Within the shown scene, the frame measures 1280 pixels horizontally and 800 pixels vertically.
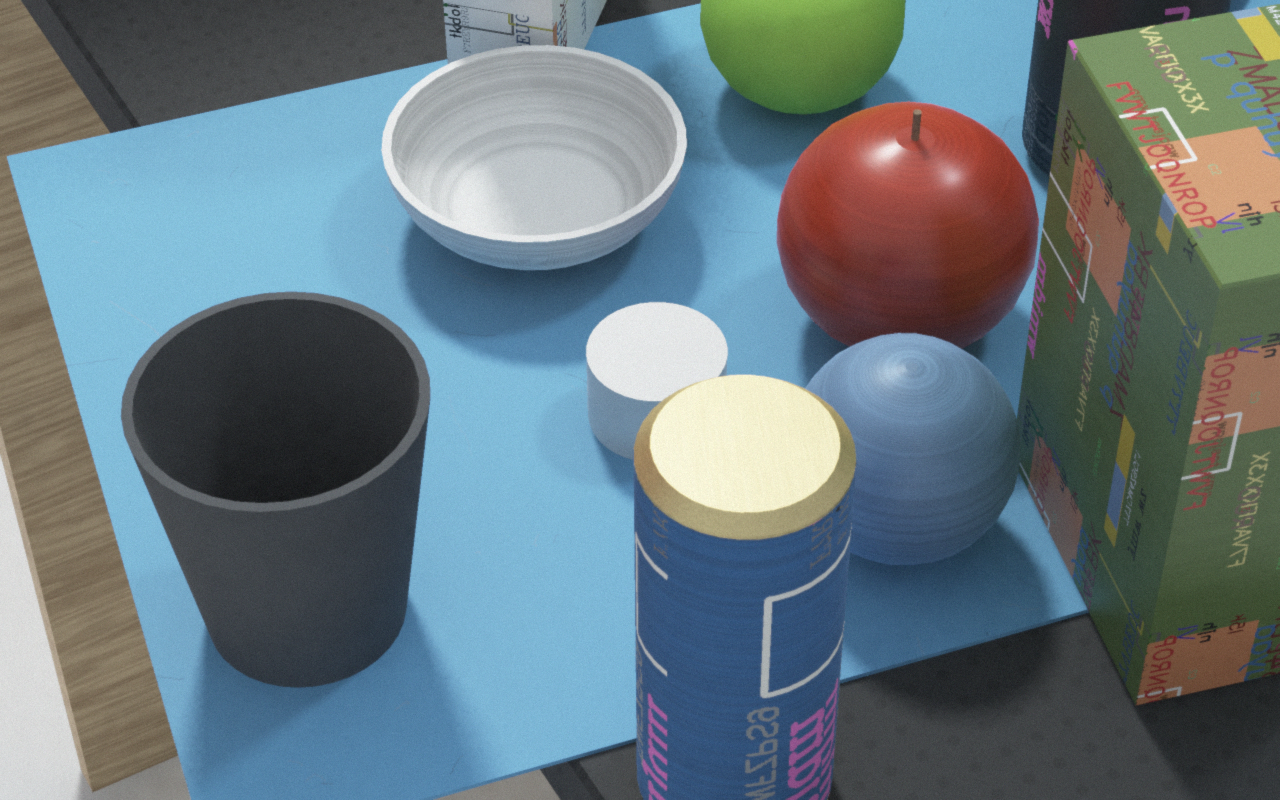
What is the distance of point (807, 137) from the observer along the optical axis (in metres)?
0.923

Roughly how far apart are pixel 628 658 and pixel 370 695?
7.3 centimetres

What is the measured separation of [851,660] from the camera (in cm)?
76.2

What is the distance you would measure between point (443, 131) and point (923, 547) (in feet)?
0.805

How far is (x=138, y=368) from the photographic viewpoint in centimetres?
72.2

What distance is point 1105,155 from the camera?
0.692m

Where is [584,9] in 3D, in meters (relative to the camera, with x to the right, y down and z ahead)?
(-0.020, -0.137, 0.946)

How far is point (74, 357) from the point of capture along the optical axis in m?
0.850

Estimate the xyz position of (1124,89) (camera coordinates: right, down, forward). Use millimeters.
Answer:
(124, -79, 687)

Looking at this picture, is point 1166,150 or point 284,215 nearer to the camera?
point 1166,150

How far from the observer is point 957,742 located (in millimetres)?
743

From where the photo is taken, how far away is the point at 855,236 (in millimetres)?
798

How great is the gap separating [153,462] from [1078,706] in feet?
0.867

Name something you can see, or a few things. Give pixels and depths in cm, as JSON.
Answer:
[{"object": "bowl", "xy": [534, 155], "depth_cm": 91.1}, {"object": "cap", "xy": [646, 365], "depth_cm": 80.7}]

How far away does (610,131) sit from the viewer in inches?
35.71

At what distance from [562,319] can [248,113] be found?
5.99 inches

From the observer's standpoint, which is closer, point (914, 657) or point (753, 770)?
point (753, 770)

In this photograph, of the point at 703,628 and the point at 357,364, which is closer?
the point at 703,628
